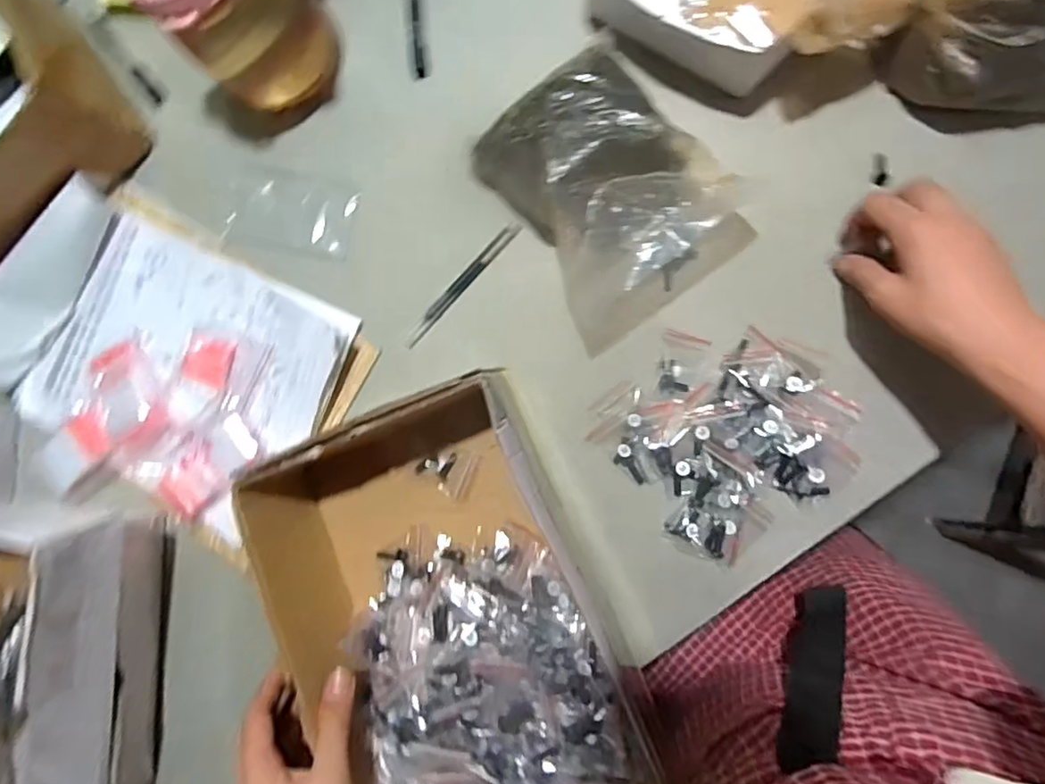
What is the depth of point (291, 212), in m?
0.530
